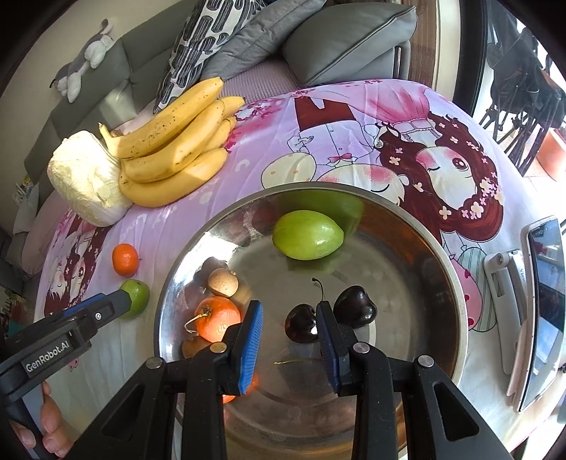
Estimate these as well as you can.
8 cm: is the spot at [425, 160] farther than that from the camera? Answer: Yes.
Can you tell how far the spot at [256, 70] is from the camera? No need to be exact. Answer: It's about 40 cm away.
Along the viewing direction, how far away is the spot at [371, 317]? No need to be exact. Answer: It's roughly 13 cm from the lens.
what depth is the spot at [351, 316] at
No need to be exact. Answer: That's 13 cm.
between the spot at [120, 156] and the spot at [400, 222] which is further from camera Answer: It would be the spot at [120, 156].
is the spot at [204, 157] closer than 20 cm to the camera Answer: No.
